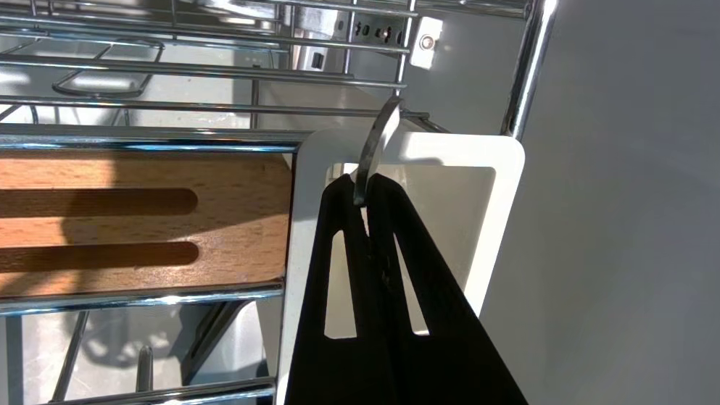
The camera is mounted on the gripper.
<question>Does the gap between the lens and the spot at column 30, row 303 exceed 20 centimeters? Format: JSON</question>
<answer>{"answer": false}</answer>
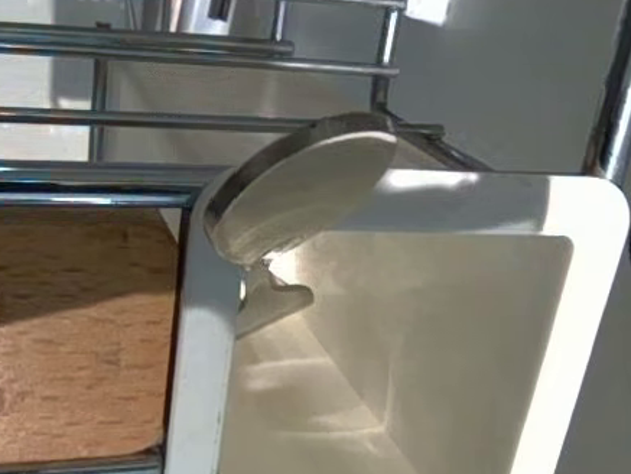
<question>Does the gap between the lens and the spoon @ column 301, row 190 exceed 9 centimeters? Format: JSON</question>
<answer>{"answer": true}</answer>
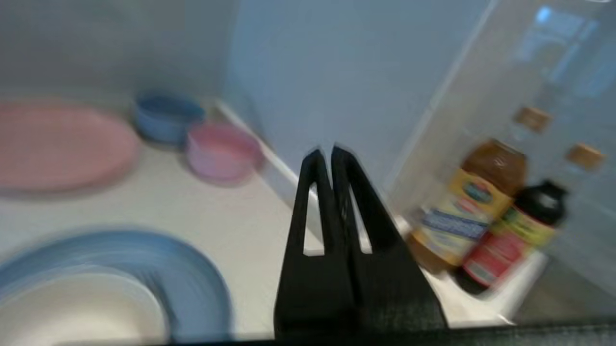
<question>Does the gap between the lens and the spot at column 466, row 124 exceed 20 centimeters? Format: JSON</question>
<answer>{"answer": true}</answer>
